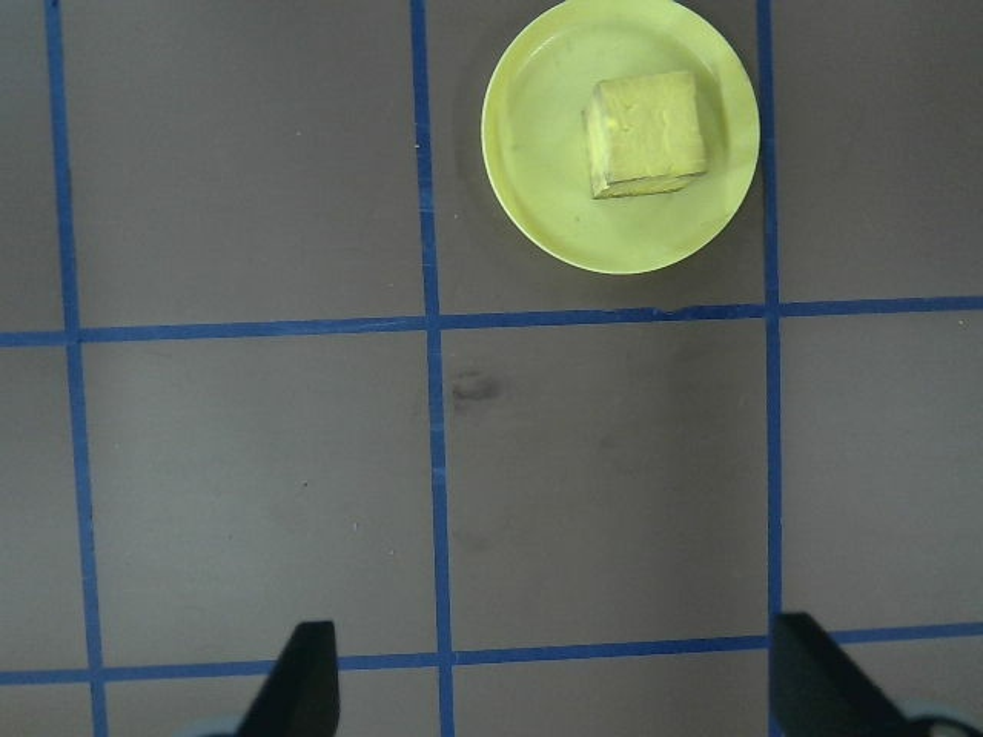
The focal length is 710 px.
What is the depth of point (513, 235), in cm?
48.6
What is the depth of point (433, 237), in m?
0.484
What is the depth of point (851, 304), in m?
0.499
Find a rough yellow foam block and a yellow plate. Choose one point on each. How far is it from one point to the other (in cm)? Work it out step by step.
Rough yellow foam block: pixel (647, 146), depth ~ 43.2 cm
Yellow plate: pixel (585, 42), depth ~ 47.5 cm
Gap across the image ~ 8.9 cm
Depth gap = 47.5 - 43.2 = 4.3 cm
Distance = sqrt(gap across the image**2 + depth gap**2) = sqrt(8.9**2 + 4.3**2) = 9.9 cm
